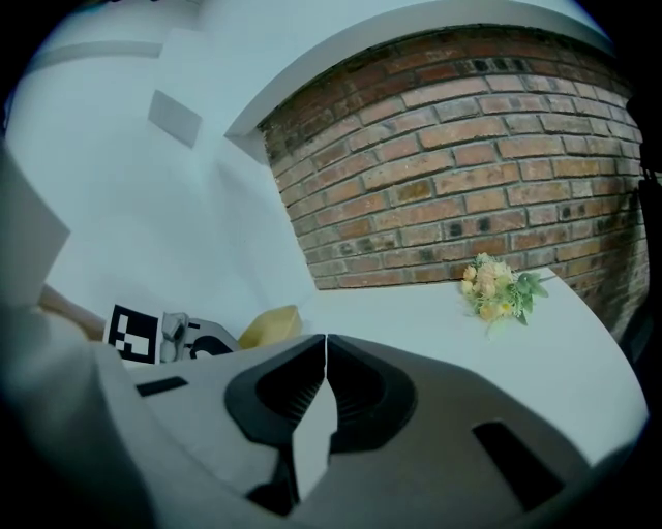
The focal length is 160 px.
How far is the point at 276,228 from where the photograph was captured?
52.6cm

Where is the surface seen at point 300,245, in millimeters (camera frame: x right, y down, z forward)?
(-115, -63, 589)

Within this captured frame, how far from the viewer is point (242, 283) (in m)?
0.468

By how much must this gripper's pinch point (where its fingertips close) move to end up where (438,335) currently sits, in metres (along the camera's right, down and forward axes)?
(0.217, 0.091, 0.148)

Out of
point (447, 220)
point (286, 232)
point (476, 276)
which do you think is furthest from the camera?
point (286, 232)

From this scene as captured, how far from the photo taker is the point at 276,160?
49.0 centimetres

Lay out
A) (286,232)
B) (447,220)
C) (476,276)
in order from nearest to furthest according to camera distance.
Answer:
(476,276) < (447,220) < (286,232)

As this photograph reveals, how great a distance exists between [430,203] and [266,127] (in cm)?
61.2

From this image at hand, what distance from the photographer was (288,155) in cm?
46.4

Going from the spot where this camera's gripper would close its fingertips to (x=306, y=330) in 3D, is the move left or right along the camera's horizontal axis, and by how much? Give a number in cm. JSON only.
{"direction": "left", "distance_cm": 6.1}

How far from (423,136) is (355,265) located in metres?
0.413

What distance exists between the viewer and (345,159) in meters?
0.393

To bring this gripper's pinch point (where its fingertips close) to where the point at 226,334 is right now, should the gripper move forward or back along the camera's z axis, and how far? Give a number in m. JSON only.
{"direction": "forward", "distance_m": 0.087}

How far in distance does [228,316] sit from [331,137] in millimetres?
638

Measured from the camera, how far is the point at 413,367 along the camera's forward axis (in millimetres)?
58

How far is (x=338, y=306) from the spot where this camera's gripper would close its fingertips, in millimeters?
391

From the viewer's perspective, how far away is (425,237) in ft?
1.243

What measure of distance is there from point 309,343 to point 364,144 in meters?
0.463

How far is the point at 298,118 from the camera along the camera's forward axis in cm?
39.2

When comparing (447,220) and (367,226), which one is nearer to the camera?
(447,220)

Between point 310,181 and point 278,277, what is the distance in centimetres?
33.7

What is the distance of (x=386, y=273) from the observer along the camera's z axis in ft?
1.548

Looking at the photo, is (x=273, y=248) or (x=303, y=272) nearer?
(x=273, y=248)

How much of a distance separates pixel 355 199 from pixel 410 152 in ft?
0.633

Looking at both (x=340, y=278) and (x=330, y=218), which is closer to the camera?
(x=330, y=218)

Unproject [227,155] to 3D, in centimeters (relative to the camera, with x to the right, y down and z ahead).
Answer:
(-33.1, -34.1, 38.9)

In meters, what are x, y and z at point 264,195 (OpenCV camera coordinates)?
(-0.229, -0.229, 0.495)
